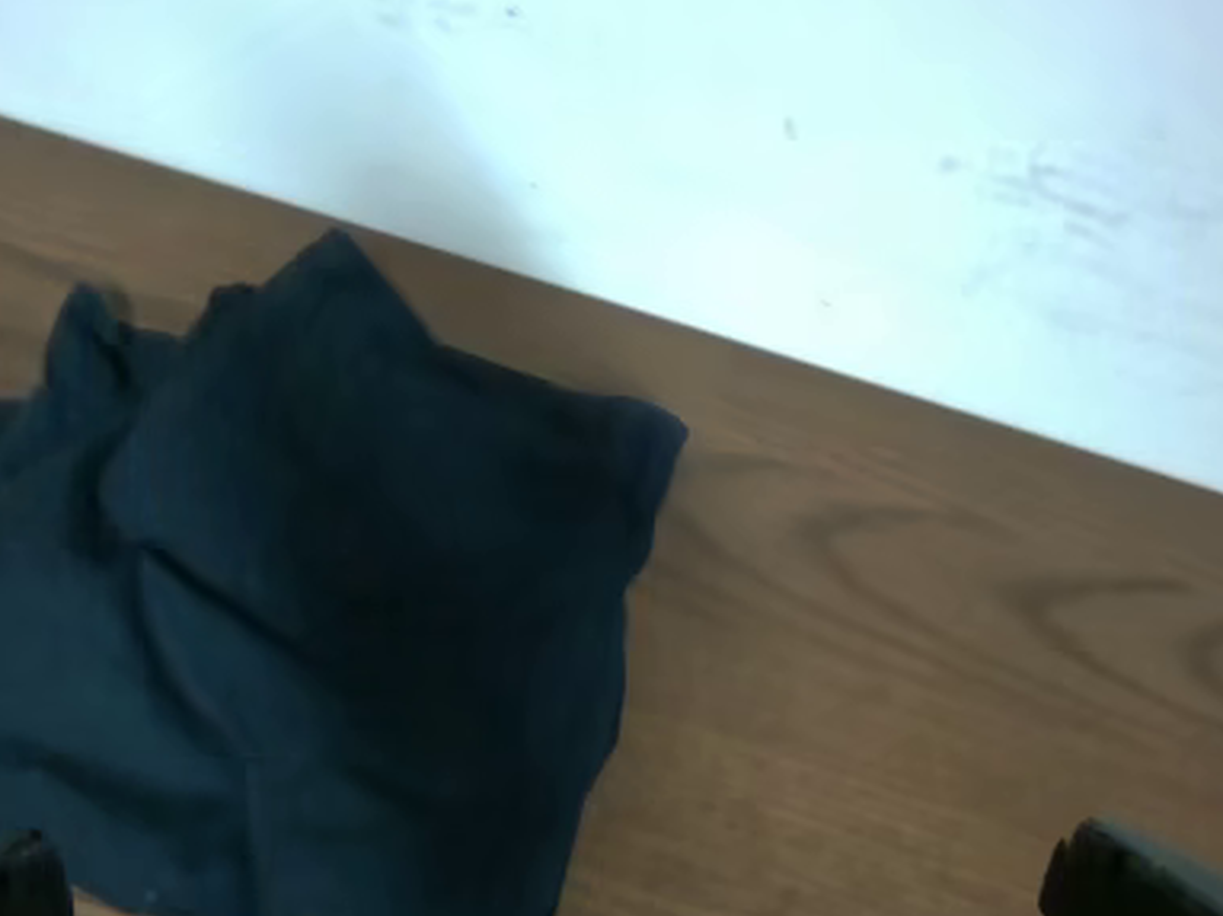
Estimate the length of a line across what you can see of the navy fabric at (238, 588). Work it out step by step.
Actual span ≈ 26.9 cm
Edges: (133, 908), (351, 244)
Span in the image = sqrt((351 - 133)^2 + (908 - 244)^2) = 699 px
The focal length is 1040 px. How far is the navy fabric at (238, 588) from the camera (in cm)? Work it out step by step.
Distance from the camera = focal length * actual span / span in the image = 1040 * 26.9 / 699 = 40.0 cm
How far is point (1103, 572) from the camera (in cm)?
52.5
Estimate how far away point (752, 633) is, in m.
0.47
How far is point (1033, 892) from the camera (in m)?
0.44
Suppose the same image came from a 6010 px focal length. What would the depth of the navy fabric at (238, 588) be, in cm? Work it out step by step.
Distance from the camera = focal length * actual span / span in the image = 6010 * 26.9 / 699 = 231.3 cm
